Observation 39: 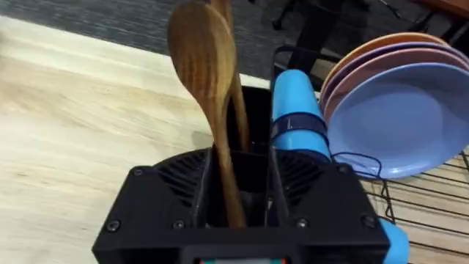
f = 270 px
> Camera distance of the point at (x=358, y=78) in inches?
about 12.0 in
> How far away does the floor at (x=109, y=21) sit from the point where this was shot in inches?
about 72.4 in
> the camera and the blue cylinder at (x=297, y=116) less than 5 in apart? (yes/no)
no
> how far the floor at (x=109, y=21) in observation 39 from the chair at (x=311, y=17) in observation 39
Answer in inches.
about 52.9 in
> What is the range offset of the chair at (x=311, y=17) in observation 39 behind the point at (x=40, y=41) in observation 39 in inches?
about 37.4 in
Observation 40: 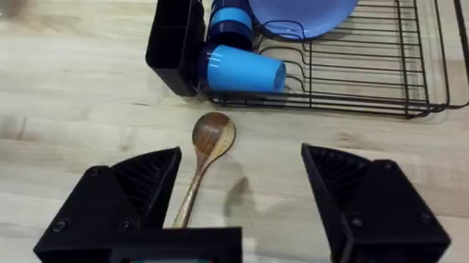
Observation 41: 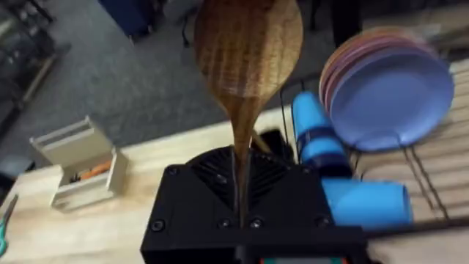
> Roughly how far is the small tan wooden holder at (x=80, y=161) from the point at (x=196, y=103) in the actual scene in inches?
about 57.8 in
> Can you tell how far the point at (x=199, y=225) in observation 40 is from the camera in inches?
about 16.6 in
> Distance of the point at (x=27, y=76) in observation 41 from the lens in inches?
about 141.4 in
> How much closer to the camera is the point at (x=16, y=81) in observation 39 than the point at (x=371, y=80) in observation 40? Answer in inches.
3.1 in
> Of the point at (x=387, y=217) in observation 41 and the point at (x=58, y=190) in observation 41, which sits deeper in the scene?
the point at (x=58, y=190) in observation 41
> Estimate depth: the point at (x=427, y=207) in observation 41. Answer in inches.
about 16.1 in
